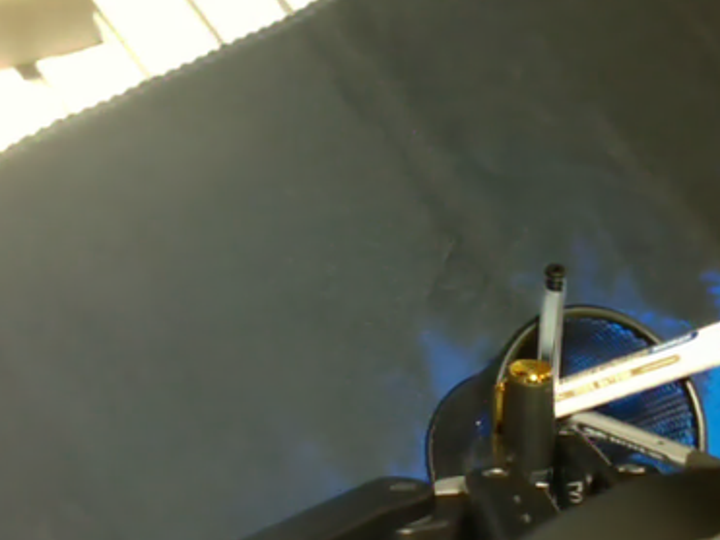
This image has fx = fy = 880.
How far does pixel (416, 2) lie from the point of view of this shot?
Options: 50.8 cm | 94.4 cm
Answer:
50.8 cm
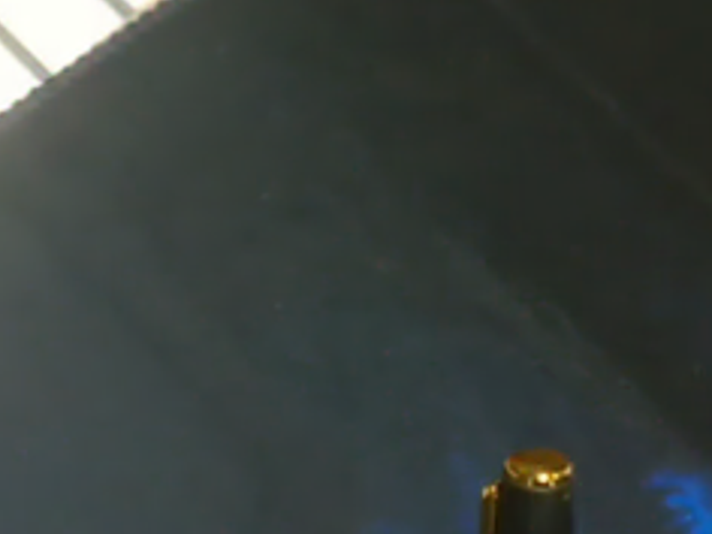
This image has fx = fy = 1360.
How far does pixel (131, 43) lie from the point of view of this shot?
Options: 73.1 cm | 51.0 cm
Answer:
51.0 cm
